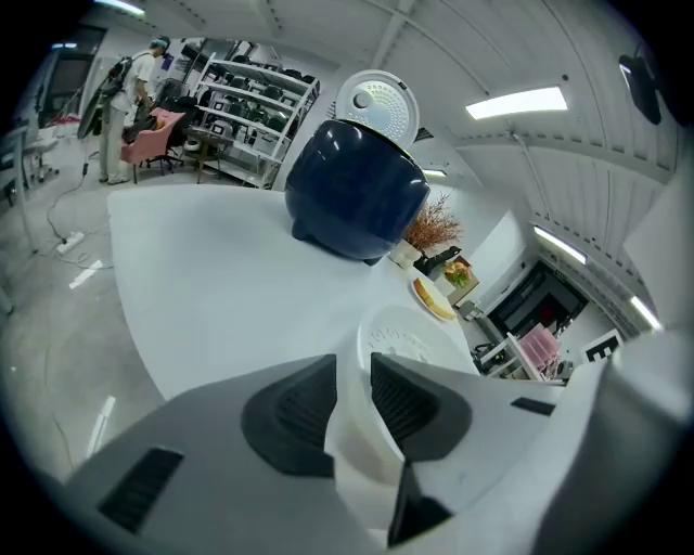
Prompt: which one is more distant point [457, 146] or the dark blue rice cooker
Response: point [457, 146]

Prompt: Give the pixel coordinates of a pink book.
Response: Pink book not found

